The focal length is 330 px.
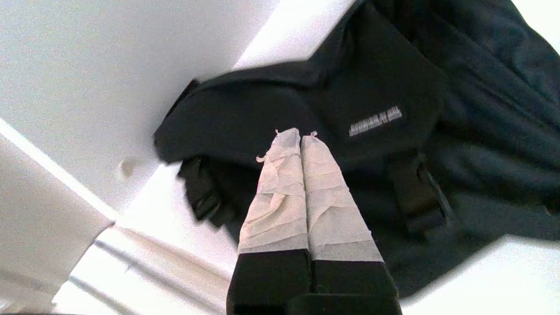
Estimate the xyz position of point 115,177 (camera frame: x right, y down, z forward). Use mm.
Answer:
(-166, 21, 318)

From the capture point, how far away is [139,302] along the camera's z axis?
0.999 ft

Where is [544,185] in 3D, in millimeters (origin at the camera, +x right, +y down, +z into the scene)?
(227, 24, 284)

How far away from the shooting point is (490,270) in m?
0.292

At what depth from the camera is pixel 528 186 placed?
0.933ft

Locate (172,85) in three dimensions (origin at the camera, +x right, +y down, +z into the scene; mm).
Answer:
(-114, -77, 340)

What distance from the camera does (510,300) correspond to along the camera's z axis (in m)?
0.281

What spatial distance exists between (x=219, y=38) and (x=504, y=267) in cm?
37.0

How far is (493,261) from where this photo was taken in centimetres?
29.4

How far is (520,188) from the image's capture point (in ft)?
0.931

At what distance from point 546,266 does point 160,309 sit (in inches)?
13.70

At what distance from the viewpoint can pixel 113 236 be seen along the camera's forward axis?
13.26 inches

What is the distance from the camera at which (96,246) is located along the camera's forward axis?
1.095 feet

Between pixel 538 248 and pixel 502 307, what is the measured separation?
0.064 m

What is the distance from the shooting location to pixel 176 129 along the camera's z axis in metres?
0.332
